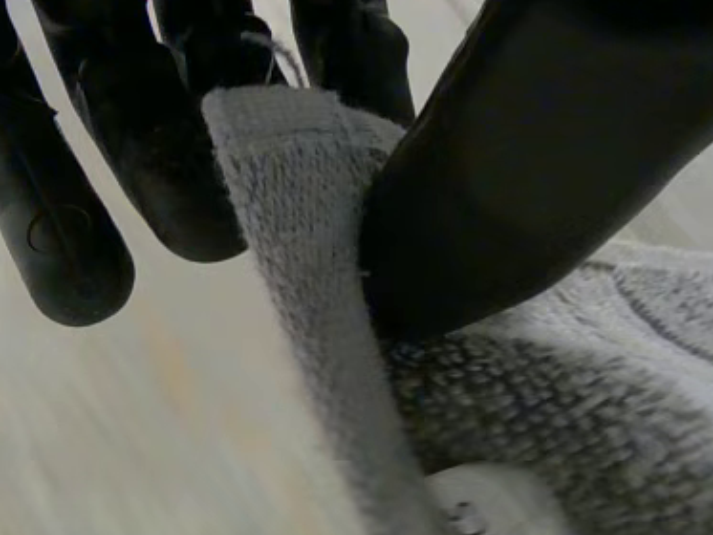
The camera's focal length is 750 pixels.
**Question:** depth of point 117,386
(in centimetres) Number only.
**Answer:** 53.0

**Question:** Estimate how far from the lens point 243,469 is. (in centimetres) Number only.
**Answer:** 51.1

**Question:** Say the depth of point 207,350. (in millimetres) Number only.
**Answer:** 539

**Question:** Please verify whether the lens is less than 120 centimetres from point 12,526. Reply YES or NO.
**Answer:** YES

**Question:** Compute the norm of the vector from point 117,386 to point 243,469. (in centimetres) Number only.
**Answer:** 11.1

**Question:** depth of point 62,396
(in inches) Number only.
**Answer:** 20.7

